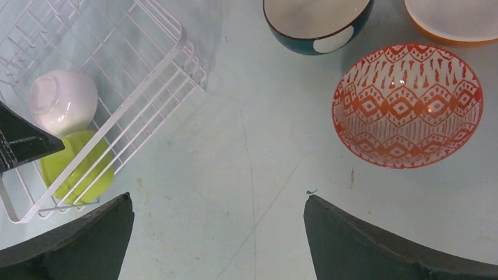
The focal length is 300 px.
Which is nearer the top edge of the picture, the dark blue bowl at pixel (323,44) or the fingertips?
the dark blue bowl at pixel (323,44)
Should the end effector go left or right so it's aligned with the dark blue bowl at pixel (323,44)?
right
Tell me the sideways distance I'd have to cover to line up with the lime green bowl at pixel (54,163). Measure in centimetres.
left by 22.2
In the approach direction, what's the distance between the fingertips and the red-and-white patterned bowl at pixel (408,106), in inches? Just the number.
6.1
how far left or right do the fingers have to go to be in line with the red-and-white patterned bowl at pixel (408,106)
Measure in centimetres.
right by 19.0
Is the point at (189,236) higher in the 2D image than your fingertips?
no
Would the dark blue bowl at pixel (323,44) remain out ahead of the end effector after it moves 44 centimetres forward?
no
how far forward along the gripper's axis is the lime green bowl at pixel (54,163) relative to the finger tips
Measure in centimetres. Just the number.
17.7
